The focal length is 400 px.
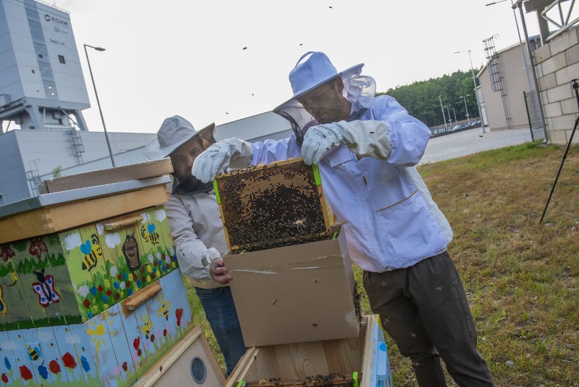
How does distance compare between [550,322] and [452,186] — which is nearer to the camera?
[550,322]

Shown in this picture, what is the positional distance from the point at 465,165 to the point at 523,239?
20.1ft

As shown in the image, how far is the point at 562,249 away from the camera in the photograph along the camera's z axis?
4312 mm

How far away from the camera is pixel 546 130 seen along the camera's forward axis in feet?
35.9

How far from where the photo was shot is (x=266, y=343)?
185cm

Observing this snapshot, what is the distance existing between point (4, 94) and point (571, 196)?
36.3 m

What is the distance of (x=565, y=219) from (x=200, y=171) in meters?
5.09

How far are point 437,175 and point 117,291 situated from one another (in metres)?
9.48

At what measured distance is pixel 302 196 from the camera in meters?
1.71

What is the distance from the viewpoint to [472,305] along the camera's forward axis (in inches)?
144

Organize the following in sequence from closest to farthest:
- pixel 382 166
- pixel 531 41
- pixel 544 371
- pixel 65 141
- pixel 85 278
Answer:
pixel 85 278, pixel 382 166, pixel 544 371, pixel 531 41, pixel 65 141

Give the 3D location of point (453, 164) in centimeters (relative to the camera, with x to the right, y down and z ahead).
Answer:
(459, -80, 1131)

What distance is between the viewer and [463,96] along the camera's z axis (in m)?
71.2

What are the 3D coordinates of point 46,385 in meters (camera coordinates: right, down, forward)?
(-0.98, 0.78, 1.63)

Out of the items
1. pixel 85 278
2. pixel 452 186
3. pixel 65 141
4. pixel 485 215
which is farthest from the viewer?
pixel 65 141

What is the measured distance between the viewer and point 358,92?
6.69 ft

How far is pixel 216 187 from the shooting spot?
1.77 m

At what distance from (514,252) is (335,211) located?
11.4 ft

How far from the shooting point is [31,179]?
26297 millimetres

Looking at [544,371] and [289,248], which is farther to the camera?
[544,371]

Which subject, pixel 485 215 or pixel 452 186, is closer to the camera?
pixel 485 215

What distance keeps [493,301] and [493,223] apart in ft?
7.50

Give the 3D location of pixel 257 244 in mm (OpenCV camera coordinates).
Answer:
(-139, 220, 1745)
